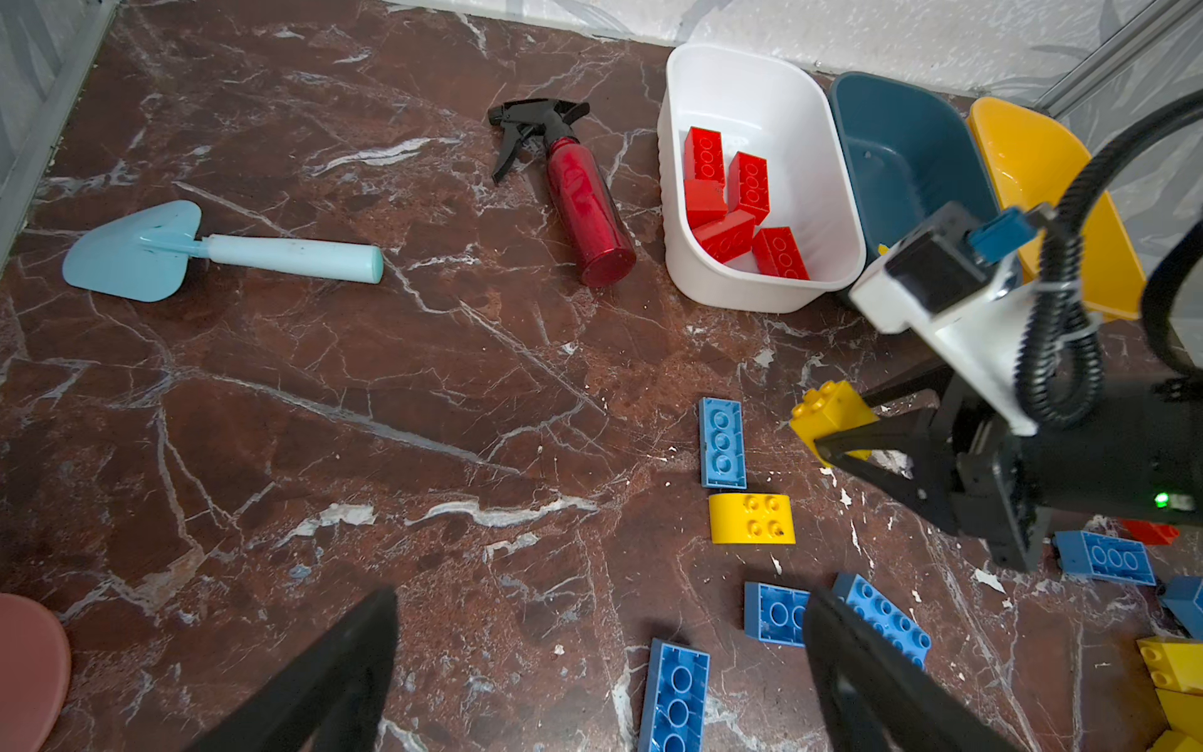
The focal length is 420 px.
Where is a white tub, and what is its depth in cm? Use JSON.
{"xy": [741, 95], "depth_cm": 43.6}
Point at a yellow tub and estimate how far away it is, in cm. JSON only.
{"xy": [1034, 155], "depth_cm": 50.3}
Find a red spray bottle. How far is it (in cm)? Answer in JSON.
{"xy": [528, 118], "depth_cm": 37.8}
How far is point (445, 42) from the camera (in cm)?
42.3
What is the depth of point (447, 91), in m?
0.402
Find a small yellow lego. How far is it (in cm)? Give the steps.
Position in the image: (749, 518)
Endpoints: (710, 518), (791, 519)
Span in pixels = √((791 - 710)² + (519 - 518)²) = 81 px
Physical span ≈ 5.8 cm
Distance from the camera = focal length × physical span / span in pixels = 420 × 5.8 / 81 = 30.1 cm
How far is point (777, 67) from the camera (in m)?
0.415
